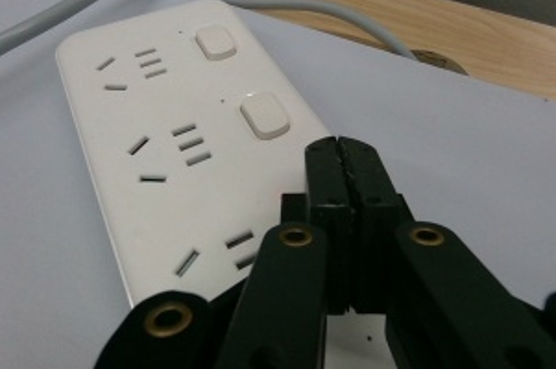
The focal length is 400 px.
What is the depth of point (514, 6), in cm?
138.7
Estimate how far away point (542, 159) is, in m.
0.16
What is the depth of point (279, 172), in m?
0.12
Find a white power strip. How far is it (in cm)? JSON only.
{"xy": [198, 124], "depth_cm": 12.8}
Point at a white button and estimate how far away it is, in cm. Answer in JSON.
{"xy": [265, 113], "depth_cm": 12.8}
